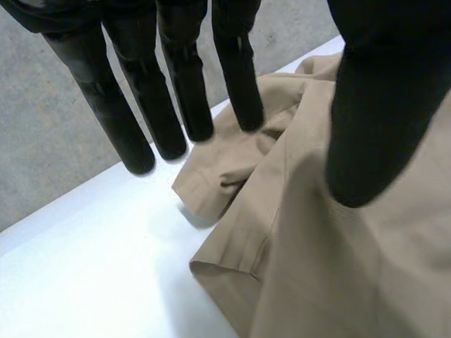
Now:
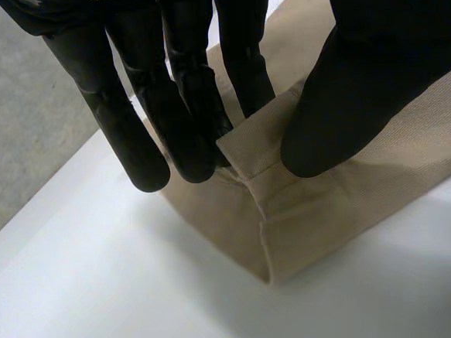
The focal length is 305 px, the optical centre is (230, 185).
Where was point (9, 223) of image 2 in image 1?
[109, 169]
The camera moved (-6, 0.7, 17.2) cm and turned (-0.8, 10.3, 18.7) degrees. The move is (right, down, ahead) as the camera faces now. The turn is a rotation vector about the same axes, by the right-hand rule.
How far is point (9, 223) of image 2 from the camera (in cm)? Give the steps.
Match in image 1: (109, 169)
Lens distortion: small
Without the rotation = (109, 169) rotated by (0.8, -10.3, -18.7) degrees = (42, 216)
Parallax in x = 42 − 9 = 33 px
Pixels from centre = 42 − 230 = -188 px
Depth = (focal length × move right − pixels from centre × move ahead) / parallax = (305 × (-6) − (-188) × 17.2) / 33 = (-1830 − (-3233.6)) / 33 = 1403.6 / 33 = 42.5 cm
